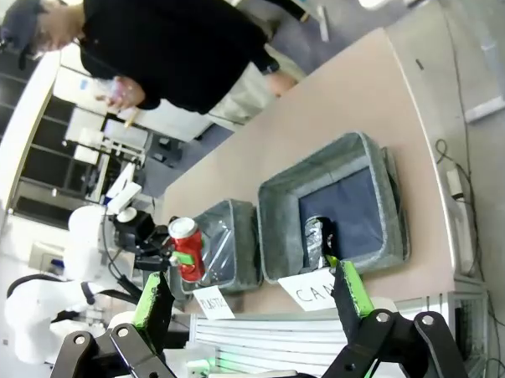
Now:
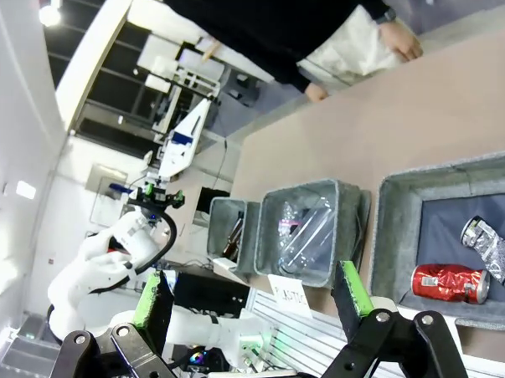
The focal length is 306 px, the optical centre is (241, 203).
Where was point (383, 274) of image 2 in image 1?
[275, 260]
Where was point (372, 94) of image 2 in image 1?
[256, 129]
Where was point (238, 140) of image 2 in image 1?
[167, 201]
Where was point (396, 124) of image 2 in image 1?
[275, 147]
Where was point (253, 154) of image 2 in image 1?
[173, 202]
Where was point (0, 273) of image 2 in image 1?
out of view
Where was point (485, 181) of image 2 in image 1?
[339, 166]
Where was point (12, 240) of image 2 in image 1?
out of view
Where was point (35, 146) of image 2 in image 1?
out of view
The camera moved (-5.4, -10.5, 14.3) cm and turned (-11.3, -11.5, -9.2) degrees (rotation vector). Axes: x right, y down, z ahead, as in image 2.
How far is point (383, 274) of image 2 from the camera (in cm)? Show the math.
In image 1: (275, 260)
Lens distortion: too large to triangulate
Depth ≈ 47.9 cm
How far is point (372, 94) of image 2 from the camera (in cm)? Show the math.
In image 1: (256, 129)
Lens distortion: too large to triangulate
Depth ≈ 68.4 cm
